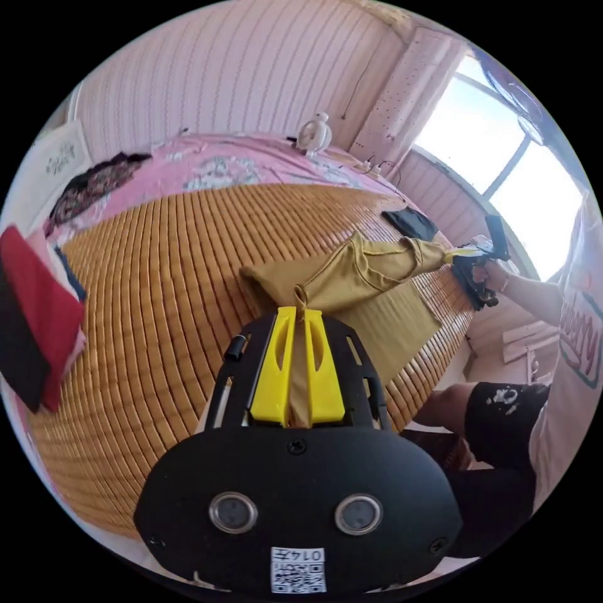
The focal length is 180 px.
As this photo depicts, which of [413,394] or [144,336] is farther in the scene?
[413,394]

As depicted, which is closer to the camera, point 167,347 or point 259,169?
point 167,347

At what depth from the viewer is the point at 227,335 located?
0.30 metres

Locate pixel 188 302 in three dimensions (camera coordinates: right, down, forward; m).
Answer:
(-0.224, -0.011, 0.303)

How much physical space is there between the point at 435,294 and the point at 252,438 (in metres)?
0.76

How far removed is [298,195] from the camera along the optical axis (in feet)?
2.02

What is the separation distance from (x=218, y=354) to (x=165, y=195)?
0.61 m

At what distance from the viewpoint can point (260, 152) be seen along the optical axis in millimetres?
813

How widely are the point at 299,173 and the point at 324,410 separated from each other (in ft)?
3.25

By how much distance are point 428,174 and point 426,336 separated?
196.6 centimetres

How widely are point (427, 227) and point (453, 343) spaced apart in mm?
715

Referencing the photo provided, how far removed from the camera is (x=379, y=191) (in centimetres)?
97.2

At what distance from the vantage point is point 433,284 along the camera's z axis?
0.60m

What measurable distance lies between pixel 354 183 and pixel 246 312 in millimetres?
1057

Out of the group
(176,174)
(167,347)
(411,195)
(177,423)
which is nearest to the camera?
(177,423)

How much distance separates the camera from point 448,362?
0.43 meters

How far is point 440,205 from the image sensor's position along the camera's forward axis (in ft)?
4.37

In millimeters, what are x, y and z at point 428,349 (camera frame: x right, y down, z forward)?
(362, 120, 429)

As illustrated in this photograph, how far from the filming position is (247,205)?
0.51 metres

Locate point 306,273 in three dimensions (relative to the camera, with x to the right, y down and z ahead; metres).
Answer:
(0.009, -0.083, 0.422)

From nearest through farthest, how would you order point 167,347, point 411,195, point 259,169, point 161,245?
point 167,347 → point 161,245 → point 259,169 → point 411,195

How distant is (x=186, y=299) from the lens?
30.4 centimetres
